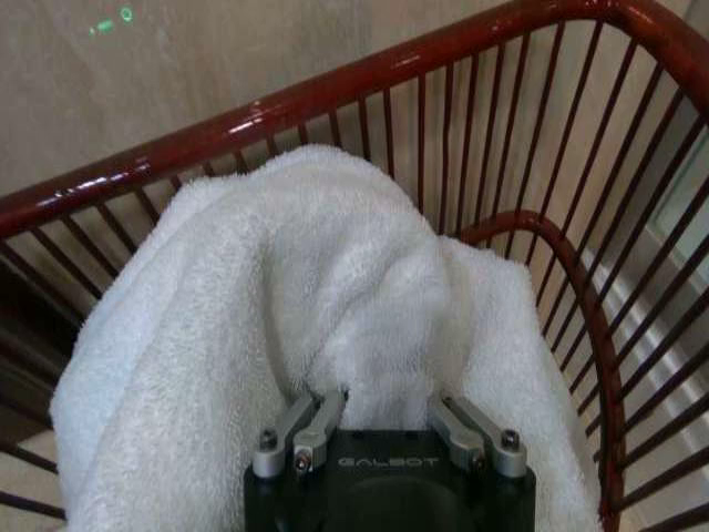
What is the depth value of the point at <478, 31> (inches)? Leave out the unit.
Answer: 8.2
Tell me the distance from the viewpoint to the point at <204, 133>. In inches, please. Leave out the unit.
Answer: 7.2
Say how far the point at <478, 31> is from the point at <204, 133>. In inches, please. Leave out the unit.
Answer: 6.2
